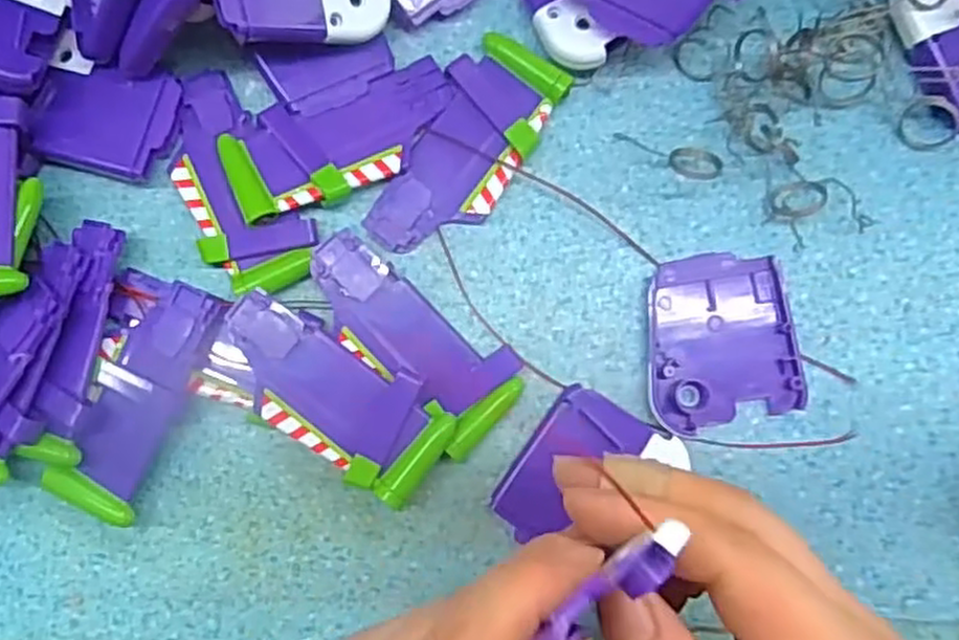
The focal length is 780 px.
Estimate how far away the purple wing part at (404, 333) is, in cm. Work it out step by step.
Opposite edges: (330, 237), (494, 426)
Actual span ~ 9.3 cm
Span in the image = sqrt((494 - 330)**2 + (426 - 237)**2) = 250 px
Depth = focal length * actual span / span in the image = 780 * 9.3 / 250 = 29.0 cm
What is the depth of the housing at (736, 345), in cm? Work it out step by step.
Opposite edges: (696, 255), (696, 434)
Actual span ~ 6.5 cm
Span in the image = 434 - 255 = 179 px
Depth = focal length * actual span / span in the image = 780 * 6.5 / 179 = 28.3 cm
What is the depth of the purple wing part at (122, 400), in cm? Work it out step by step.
Opposite edges: (182, 282), (89, 515)
Actual span ~ 9.4 cm
Span in the image = sqrt((182 - 89)**2 + (515 - 282)**2) = 251 px
Depth = focal length * actual span / span in the image = 780 * 9.4 / 251 = 29.2 cm
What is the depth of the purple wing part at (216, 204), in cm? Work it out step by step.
Opposite edges: (184, 81), (302, 280)
Actual span ~ 8.8 cm
Span in the image = sqrt((302 - 184)**2 + (280 - 81)**2) = 231 px
Depth = focal length * actual span / span in the image = 780 * 8.8 / 231 = 29.7 cm
